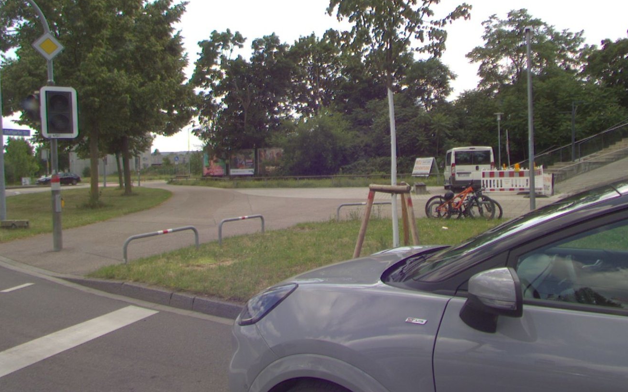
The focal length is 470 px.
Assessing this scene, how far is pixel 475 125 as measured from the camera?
143 feet

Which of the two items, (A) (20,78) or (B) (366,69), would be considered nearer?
(B) (366,69)

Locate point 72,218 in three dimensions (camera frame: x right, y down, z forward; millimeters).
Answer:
(-7863, 701, 15535)

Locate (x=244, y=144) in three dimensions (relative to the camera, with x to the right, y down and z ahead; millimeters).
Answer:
(-7475, -5321, 50683)

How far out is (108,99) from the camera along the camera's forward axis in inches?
661

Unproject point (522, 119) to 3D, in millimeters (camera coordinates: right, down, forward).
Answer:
(18394, -6511, 41116)

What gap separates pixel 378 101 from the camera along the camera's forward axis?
49343 mm

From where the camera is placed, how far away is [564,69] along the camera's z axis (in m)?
46.8

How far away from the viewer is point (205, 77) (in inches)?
2034

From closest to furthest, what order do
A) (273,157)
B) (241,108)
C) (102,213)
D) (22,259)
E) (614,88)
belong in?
(22,259), (102,213), (614,88), (273,157), (241,108)

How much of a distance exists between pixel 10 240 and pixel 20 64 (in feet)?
31.1

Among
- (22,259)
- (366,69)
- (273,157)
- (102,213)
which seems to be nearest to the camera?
(366,69)

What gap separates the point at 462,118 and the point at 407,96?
20.6ft

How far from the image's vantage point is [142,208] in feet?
60.2

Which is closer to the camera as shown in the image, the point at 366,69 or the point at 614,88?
the point at 366,69

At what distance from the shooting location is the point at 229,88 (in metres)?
51.9

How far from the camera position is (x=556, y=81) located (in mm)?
40217

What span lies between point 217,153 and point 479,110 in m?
28.3

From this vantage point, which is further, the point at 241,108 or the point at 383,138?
the point at 241,108

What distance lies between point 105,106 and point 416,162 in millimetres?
26628

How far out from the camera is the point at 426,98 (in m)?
50.7

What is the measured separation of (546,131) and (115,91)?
116 ft

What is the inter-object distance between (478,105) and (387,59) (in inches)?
1674
